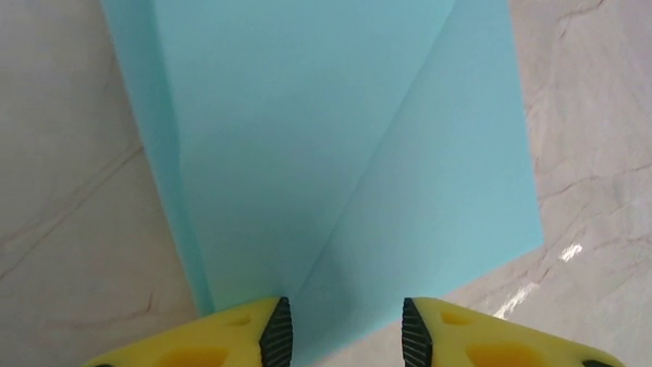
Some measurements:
wrist frame vert delta from the gripper axis to the turquoise paper located at (316, 49) (cm)	5 up
